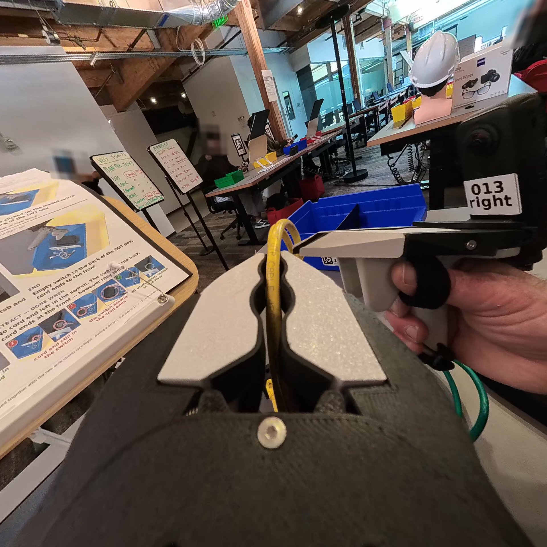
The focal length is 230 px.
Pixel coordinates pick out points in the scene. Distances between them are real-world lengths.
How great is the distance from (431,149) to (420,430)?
181.2cm

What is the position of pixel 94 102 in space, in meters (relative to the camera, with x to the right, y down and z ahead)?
(-2.843, -2.716, 3.638)

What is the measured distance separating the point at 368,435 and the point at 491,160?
0.707 ft

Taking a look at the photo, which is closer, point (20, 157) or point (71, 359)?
point (71, 359)

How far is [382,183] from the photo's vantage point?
119.44 inches

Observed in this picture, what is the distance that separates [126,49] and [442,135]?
5.398 meters

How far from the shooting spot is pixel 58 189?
1.171 ft

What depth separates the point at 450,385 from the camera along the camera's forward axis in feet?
0.835

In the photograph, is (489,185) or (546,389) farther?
(489,185)

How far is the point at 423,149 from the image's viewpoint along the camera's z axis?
3.143 metres

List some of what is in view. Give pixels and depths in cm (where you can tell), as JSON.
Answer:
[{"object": "green cord", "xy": [484, 406]}, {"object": "blue divided bin", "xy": [369, 213], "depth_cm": 58.6}, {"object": "yellow ethernet cord", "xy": [272, 281]}]

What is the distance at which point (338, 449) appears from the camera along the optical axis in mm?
46

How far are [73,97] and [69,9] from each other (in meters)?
1.665

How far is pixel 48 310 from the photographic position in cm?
26.1

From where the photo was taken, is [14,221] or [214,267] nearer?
[14,221]

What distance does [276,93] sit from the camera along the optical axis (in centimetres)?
400.1

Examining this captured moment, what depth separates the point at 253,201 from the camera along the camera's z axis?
2.919 metres

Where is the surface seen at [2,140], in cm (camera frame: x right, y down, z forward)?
(-346.8, -170.1, 293.6)
